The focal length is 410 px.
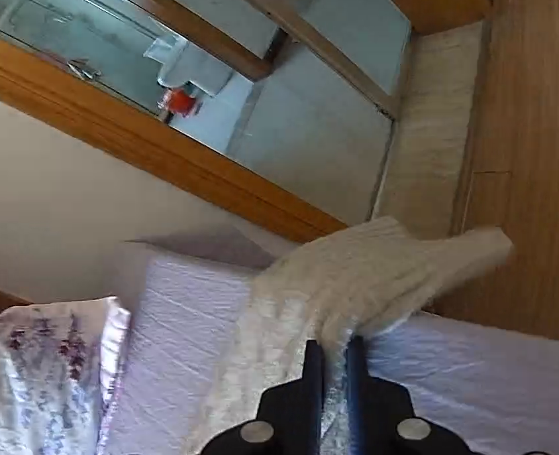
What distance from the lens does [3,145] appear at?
0.361 m

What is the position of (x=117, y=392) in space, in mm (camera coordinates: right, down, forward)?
(-118, 114, 258)

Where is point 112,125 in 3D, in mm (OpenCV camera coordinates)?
(-188, -114, 422)

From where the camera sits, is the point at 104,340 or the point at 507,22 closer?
the point at 104,340

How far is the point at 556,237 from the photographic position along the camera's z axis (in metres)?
0.595

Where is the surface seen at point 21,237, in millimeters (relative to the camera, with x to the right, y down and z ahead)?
(-276, 5, 372)

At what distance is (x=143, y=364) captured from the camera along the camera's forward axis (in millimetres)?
250

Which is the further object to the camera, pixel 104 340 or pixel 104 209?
pixel 104 209

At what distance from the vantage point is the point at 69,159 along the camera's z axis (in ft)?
1.324

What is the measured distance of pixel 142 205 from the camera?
445 mm

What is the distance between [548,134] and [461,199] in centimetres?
23.1

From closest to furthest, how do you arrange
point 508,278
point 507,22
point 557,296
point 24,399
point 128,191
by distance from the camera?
point 24,399 → point 128,191 → point 557,296 → point 508,278 → point 507,22

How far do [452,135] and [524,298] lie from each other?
0.409 metres

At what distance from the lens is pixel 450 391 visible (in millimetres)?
107

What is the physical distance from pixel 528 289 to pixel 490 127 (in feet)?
1.248

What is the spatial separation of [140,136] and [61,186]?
0.104 meters

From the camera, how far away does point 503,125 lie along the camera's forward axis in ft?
2.510

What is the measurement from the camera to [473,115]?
83.3 centimetres

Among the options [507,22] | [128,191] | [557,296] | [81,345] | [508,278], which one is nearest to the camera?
[81,345]

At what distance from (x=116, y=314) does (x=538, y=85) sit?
0.897 metres

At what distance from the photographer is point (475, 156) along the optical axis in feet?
2.599

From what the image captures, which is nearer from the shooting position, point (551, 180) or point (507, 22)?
point (551, 180)

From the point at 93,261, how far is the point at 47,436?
0.217 meters
